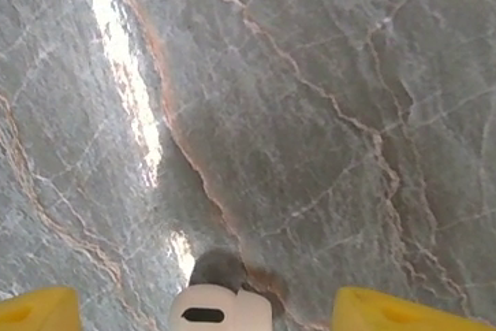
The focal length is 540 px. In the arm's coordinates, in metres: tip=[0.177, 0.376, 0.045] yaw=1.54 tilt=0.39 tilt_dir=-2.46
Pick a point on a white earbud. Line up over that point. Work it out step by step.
White earbud: pixel (220, 318)
Where the gripper would land: (236, 248)
Offset right in the picture ≈ -0.002 m
Offset up in the picture ≈ -0.012 m
Picture right, in the arm's axes = (cos(yaw), sin(yaw)) = (cos(1.54), sin(1.54)) = (0.031, 1.000)
Picture up, in the arm's axes = (-sin(yaw), cos(yaw)) = (-1.000, 0.031)
Move = offset right × picture right + offset up × picture up = -0.002 × (0.031, 1.000) + (-0.012) × (-1.000, 0.031) = (0.012, -0.002) m
New position = tip + move = (0.177, 0.376) + (0.012, -0.002) = (0.189, 0.374) m
Length of the move = √(0.012² + (-0.002)²) = 0.012 m
Lined up before the move (within 0.02 m)? 0.012 < 0.02, so yes
